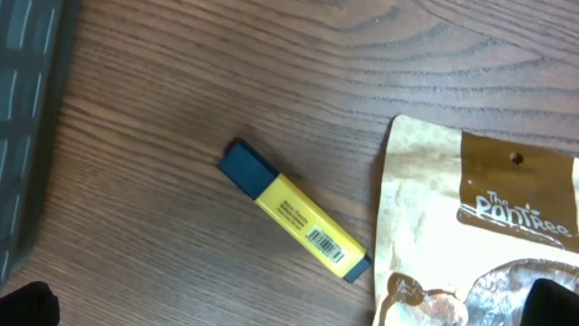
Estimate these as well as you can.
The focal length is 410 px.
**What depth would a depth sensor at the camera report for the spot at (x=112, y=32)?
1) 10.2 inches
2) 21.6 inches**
1)

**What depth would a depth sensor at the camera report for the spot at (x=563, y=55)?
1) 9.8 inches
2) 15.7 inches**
1)

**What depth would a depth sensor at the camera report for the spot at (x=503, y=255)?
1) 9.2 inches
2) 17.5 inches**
1)

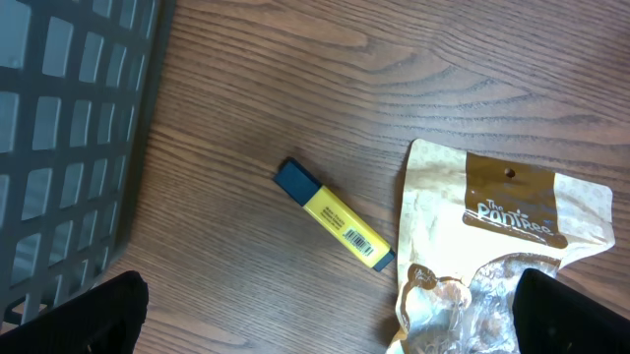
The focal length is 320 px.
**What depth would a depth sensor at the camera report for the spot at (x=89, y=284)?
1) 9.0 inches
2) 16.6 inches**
1)

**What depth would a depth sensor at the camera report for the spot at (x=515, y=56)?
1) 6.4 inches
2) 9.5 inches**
2)

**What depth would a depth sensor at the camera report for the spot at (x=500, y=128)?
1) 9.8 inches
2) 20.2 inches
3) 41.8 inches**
1)

